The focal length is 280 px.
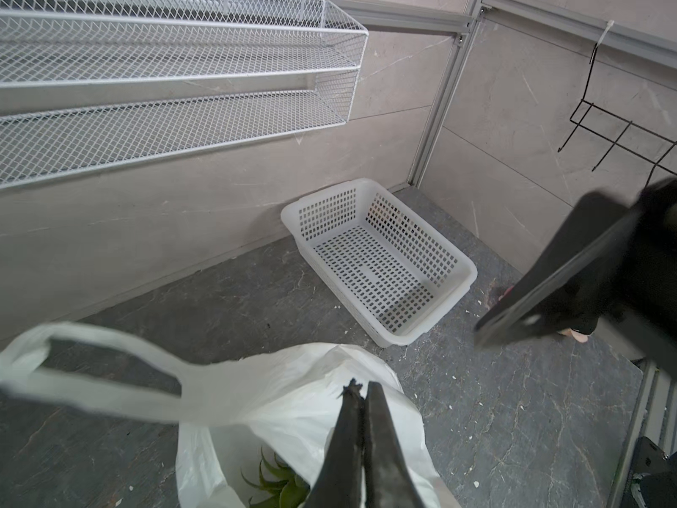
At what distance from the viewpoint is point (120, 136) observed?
0.348 m

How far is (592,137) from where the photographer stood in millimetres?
547

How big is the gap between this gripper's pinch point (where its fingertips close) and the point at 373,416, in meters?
0.012

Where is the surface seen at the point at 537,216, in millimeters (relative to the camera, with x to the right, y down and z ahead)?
(519, -91, 687)

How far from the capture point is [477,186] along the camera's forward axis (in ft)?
2.587

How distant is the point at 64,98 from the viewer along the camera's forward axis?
354 mm

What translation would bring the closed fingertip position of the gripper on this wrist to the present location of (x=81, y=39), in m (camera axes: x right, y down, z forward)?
(-0.255, -0.241, 0.194)

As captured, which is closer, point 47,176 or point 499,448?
point 47,176

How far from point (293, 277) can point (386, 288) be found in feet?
0.655

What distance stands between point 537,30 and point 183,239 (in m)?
0.842

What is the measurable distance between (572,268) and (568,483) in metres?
0.512

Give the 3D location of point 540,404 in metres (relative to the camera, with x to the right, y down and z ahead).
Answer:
(0.373, 0.258, 0.497)

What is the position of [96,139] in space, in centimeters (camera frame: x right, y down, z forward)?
(-26.6, -11.9, 33.8)

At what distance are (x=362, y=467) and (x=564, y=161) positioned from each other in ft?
2.563

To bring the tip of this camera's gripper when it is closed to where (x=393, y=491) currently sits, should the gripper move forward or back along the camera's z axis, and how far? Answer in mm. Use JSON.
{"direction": "back", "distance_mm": 34}

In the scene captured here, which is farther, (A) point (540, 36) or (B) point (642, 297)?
(A) point (540, 36)

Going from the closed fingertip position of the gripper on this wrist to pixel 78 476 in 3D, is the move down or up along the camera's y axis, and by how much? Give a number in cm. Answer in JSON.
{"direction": "down", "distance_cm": 20.3}

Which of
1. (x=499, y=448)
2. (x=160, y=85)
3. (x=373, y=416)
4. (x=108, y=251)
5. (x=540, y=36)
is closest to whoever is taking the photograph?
(x=373, y=416)

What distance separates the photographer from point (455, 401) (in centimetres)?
48.4

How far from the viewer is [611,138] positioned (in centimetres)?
52.4

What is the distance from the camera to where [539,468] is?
1.416 ft

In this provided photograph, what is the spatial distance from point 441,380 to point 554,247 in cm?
44.7

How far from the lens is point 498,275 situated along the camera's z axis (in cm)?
69.6

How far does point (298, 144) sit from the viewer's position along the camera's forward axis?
60.2cm

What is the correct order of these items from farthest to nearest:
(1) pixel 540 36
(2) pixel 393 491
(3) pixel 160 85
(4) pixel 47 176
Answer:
1. (1) pixel 540 36
2. (3) pixel 160 85
3. (4) pixel 47 176
4. (2) pixel 393 491

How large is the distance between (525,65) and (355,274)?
595 mm

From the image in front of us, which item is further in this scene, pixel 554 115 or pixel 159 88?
pixel 554 115
